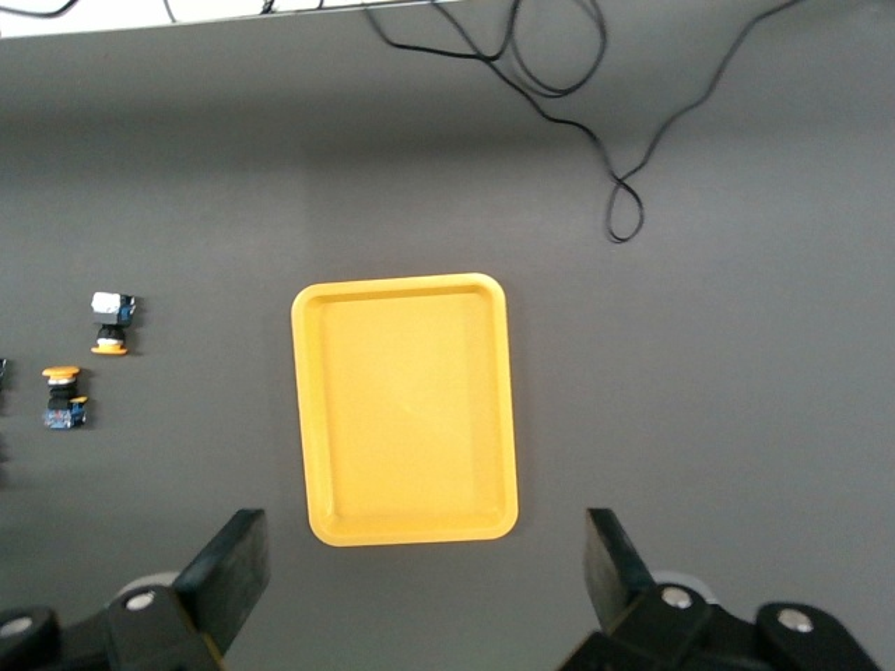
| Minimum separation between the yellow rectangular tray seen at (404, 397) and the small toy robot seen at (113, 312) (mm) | 226 |
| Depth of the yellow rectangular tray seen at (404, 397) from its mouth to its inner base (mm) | 27 |
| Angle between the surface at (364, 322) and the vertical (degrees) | 90 |
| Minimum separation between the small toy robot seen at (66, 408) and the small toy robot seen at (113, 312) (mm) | 42 |
